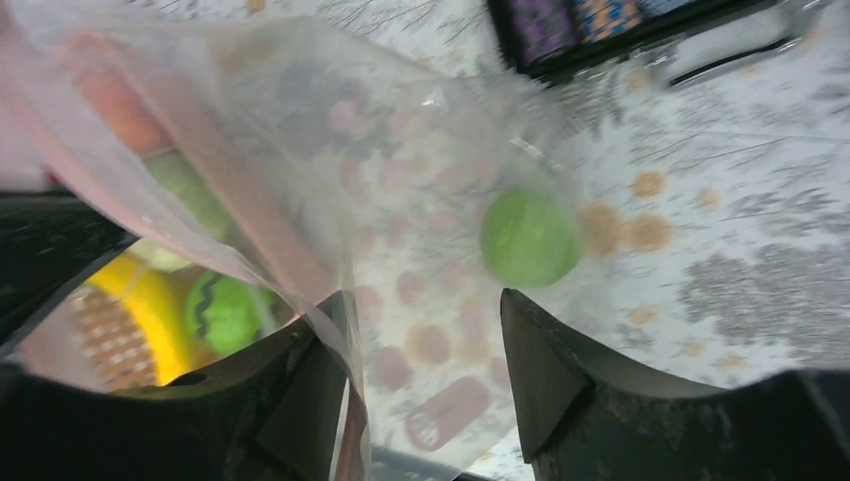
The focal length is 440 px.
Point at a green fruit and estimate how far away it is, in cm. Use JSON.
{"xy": [535, 214], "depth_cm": 34.4}
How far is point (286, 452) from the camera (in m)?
0.084
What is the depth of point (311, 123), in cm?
39.0
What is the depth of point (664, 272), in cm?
34.3
